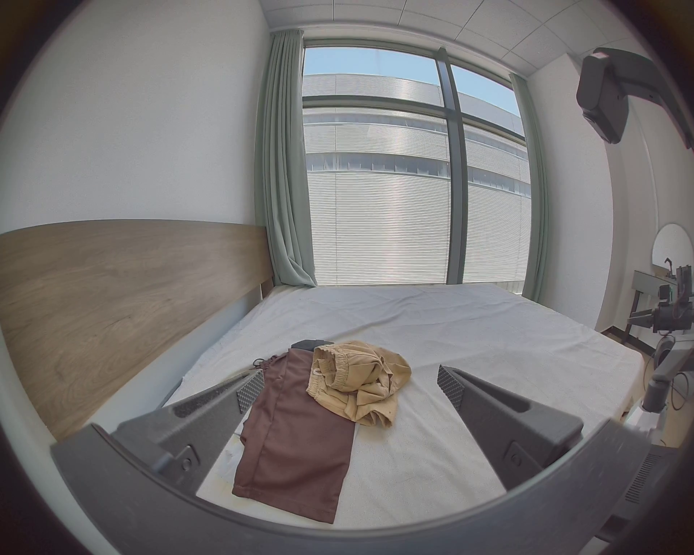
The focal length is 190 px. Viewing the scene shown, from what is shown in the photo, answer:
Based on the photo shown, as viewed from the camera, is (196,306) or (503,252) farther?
(503,252)

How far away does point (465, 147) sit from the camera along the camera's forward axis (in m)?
1.280

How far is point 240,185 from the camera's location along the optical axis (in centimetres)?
102.0

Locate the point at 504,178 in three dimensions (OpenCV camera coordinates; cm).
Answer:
(158.3, -100.1, 137.9)

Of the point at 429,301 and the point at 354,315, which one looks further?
the point at 429,301

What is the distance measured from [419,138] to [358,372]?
187.4 centimetres

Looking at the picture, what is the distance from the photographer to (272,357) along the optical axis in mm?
530

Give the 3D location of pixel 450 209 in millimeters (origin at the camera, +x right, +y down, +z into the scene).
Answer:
(952, -632, 1524)

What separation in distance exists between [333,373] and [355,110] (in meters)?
1.929

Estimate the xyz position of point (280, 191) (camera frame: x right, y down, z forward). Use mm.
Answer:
(-468, -619, 1218)

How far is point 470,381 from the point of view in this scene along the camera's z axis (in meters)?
0.060

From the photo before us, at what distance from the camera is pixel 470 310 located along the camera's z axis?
3.127ft

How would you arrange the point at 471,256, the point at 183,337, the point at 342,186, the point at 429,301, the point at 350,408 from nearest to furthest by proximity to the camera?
the point at 350,408, the point at 183,337, the point at 429,301, the point at 342,186, the point at 471,256

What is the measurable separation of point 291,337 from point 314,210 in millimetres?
1041

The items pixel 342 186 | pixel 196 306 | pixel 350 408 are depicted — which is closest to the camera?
pixel 350 408

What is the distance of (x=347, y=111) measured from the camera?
1.305 m

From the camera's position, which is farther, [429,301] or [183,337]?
[429,301]

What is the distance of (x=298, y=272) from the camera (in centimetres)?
137.0

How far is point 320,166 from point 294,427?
1.599 m

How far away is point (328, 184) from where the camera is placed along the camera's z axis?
1390 mm

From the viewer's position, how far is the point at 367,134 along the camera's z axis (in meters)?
1.336

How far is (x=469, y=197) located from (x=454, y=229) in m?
0.336

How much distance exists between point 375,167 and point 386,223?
18.80 inches
